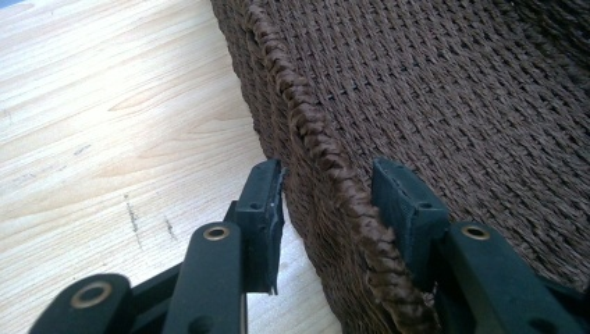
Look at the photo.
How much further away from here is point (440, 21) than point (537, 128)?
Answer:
Measured from the camera, point (440, 21) sits behind point (537, 128) by 46 mm.
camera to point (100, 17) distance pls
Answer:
Point (100, 17) lies at roughly 291 mm from the camera.
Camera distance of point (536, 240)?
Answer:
Relative to the camera, point (536, 240) sits at a depth of 185 mm.
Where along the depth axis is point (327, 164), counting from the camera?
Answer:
From the viewpoint of this photo, point (327, 164) is 83 mm away.
